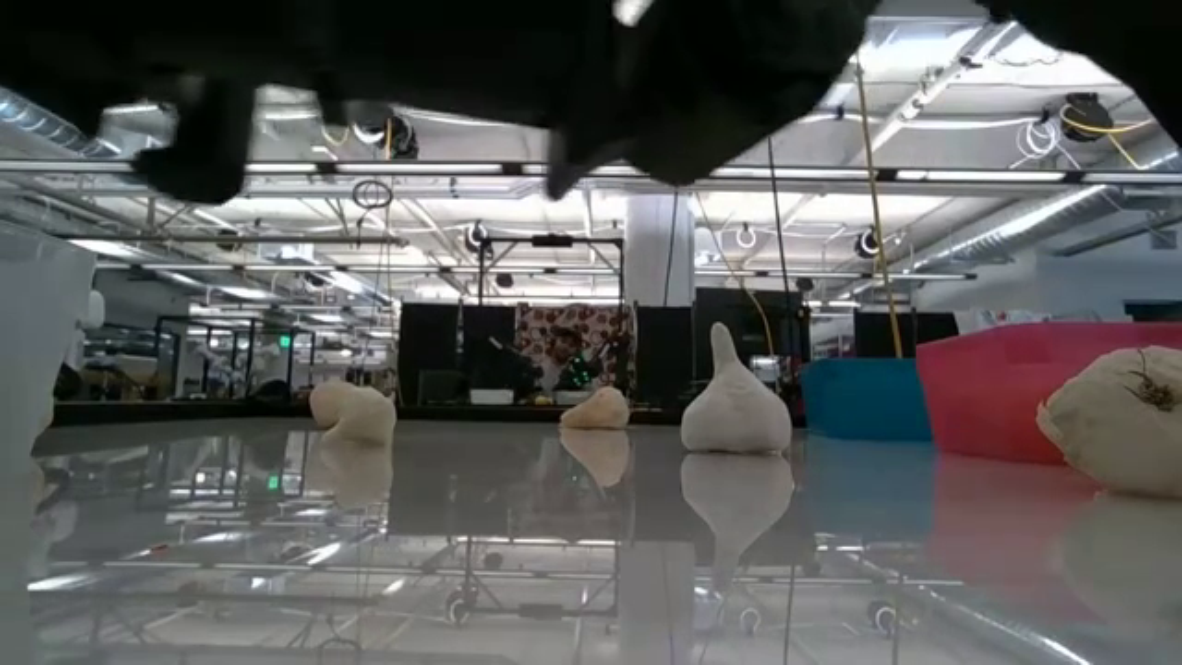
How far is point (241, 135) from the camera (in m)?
0.215
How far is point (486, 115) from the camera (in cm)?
17.8
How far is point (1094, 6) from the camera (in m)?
0.297
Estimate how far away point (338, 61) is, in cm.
15.3
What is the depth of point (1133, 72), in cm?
32.0
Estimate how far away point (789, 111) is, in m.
0.171
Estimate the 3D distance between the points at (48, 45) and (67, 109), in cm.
1.7
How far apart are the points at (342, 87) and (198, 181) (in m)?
0.083
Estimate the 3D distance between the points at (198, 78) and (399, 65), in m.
0.060
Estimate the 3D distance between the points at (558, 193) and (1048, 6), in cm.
29.7
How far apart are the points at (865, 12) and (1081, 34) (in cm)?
20.7
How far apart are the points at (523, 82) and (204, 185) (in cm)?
12.8
